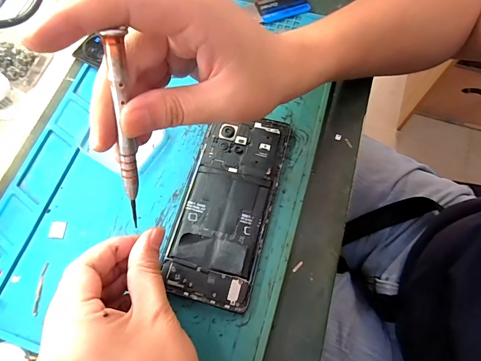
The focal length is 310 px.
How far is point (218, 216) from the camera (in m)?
0.257
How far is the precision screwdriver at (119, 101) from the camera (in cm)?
17.0
